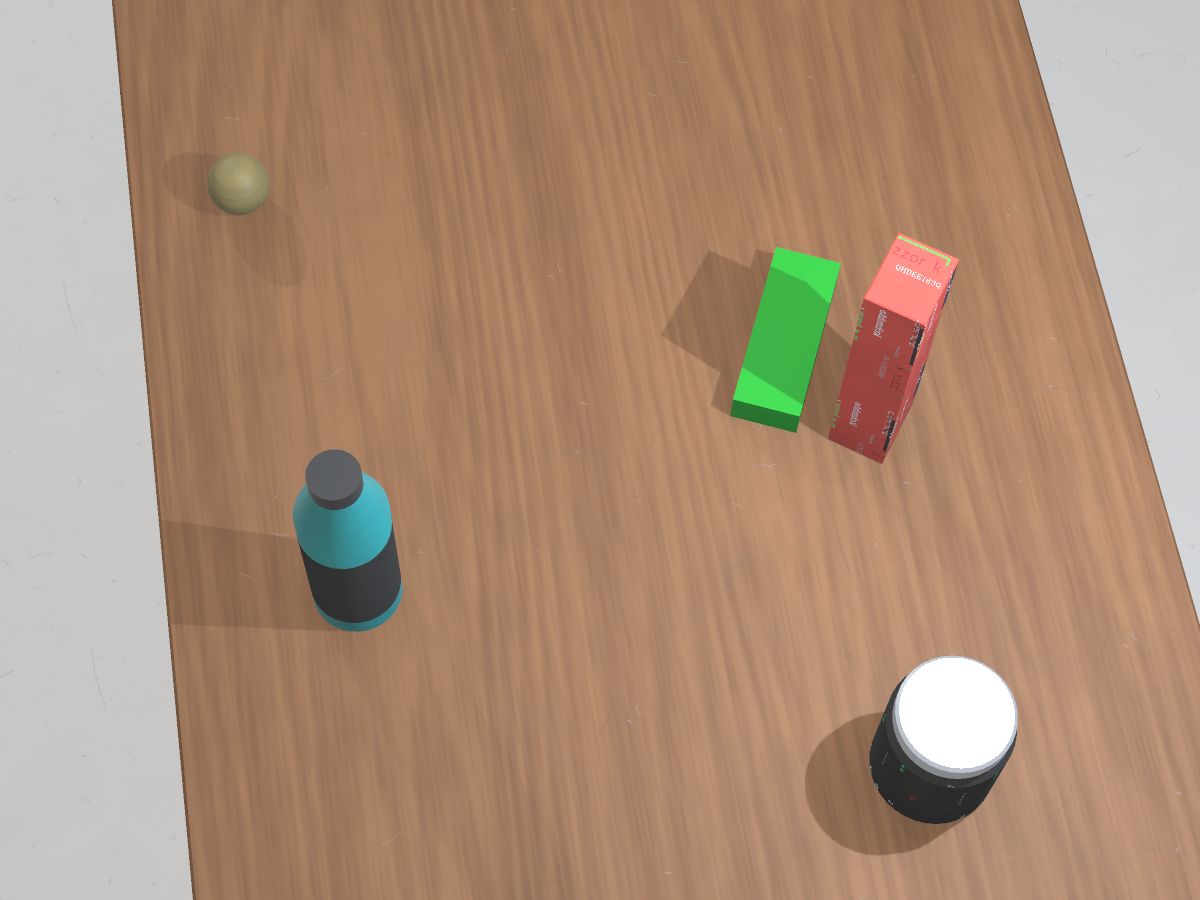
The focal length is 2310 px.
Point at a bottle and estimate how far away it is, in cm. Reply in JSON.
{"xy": [347, 543], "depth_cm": 125.9}
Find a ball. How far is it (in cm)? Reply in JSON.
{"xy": [238, 183], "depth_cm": 145.7}
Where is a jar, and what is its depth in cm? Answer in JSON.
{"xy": [943, 739], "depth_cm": 124.7}
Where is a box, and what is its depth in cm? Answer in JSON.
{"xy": [891, 346], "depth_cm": 129.5}
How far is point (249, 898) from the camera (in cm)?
130.2
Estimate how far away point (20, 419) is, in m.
2.167
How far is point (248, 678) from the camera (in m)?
1.357
